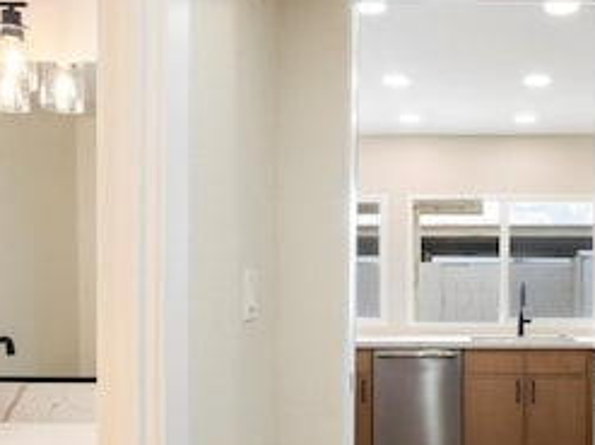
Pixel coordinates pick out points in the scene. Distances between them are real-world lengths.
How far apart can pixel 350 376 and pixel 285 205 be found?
1.67 ft

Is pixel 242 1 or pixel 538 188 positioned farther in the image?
pixel 538 188

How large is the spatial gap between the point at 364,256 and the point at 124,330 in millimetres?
4454

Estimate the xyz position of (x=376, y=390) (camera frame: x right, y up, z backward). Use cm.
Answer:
(56, -117, -504)

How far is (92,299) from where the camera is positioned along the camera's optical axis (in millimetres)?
2280

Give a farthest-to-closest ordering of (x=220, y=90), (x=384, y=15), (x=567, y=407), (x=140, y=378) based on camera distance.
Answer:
(x=567, y=407) → (x=384, y=15) → (x=220, y=90) → (x=140, y=378)

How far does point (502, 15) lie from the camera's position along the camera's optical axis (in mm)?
3057

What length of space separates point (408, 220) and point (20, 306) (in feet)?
12.2

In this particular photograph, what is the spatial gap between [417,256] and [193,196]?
4297 millimetres

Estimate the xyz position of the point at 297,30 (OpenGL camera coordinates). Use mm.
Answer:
(20, 522, -2130)

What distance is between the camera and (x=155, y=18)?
1425 mm

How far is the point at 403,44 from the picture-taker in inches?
140

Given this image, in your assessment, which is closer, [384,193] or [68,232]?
[68,232]

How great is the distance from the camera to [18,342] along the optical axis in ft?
7.47

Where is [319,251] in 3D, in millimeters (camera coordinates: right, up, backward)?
(71, -83, -2068)

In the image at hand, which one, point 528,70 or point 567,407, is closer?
point 528,70

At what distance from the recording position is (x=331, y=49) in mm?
2100

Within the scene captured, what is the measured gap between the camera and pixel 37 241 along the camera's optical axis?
2332 mm

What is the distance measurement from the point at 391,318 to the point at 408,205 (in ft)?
2.90

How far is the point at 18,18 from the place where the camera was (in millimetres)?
2326

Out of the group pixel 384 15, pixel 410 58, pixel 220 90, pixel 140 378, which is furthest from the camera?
pixel 410 58

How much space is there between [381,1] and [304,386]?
3.66 ft

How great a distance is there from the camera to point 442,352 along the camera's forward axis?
4944mm
